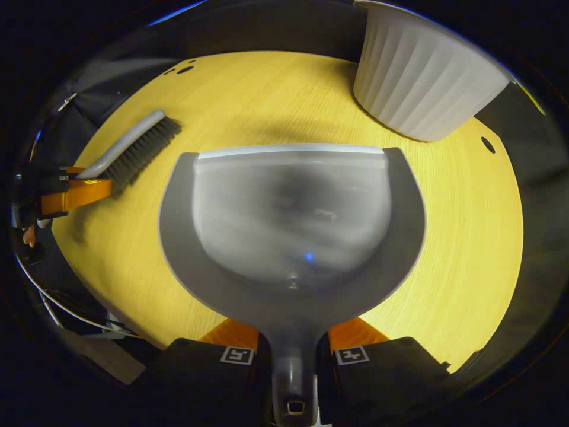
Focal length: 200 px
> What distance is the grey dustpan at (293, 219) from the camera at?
Close to 15 centimetres.
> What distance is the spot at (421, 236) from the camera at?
Close to 10 centimetres.
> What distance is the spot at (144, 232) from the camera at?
Close to 20 centimetres.
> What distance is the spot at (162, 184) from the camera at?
Close to 21 centimetres.
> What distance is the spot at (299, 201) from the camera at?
Close to 16 centimetres.
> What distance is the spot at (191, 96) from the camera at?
Close to 26 centimetres.
